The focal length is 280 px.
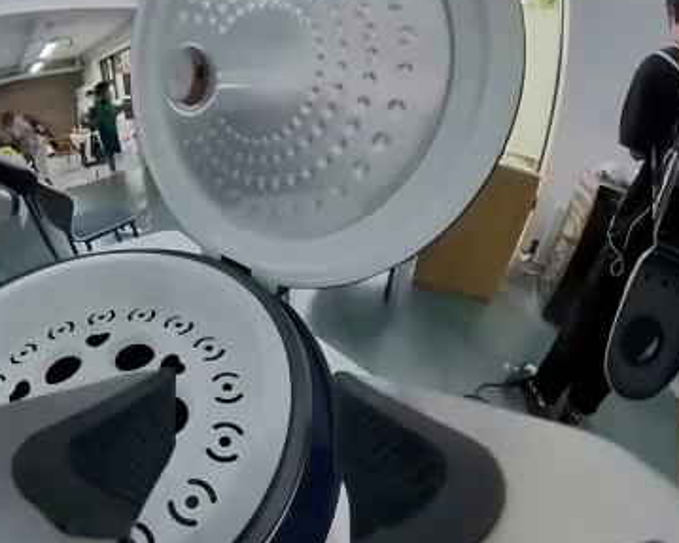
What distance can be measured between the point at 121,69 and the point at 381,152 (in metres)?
5.800

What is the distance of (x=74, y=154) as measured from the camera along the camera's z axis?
307.8 centimetres

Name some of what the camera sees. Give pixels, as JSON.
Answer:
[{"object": "tray", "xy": [80, 367]}]

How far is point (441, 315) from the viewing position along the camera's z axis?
5.548ft

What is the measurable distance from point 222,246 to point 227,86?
111 mm

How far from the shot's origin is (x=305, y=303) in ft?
5.334

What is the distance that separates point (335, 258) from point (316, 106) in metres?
0.082

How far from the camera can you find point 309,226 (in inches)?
6.43

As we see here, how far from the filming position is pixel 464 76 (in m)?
0.102

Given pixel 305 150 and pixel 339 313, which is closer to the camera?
pixel 305 150

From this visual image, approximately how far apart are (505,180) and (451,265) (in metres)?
0.568

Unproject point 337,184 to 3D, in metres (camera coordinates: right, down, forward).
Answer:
(0.000, -0.046, 0.150)

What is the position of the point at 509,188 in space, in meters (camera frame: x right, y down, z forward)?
(0.906, -0.402, 1.448)

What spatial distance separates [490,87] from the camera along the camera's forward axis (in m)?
0.097

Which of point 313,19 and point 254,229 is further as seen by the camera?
point 254,229

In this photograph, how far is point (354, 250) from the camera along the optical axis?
0.150m

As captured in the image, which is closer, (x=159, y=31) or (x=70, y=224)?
(x=159, y=31)

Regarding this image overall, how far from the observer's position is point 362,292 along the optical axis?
176.4 cm
